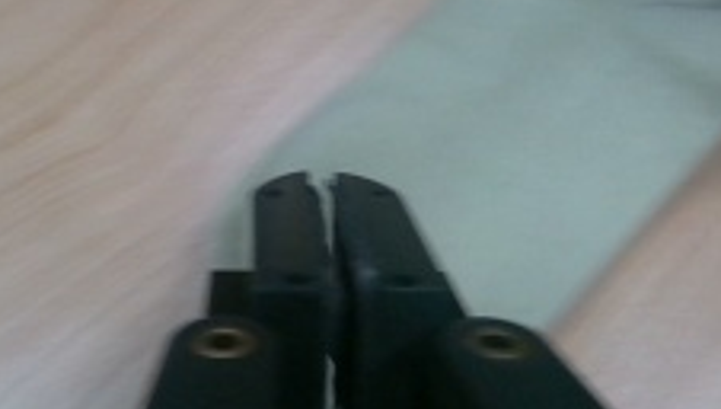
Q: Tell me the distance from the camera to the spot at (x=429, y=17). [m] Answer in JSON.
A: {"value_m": 0.208}
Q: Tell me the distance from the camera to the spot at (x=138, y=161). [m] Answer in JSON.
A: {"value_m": 0.177}
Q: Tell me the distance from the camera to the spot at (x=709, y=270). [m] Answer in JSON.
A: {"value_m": 0.177}
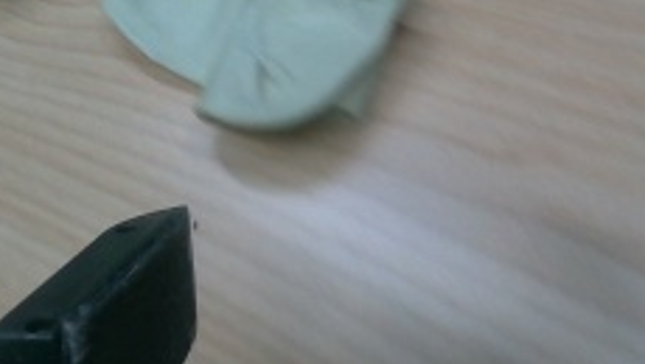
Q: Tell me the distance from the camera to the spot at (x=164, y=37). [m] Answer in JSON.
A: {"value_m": 0.197}
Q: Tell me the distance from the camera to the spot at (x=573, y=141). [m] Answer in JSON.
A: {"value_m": 0.156}
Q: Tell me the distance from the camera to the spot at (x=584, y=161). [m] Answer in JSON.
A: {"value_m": 0.152}
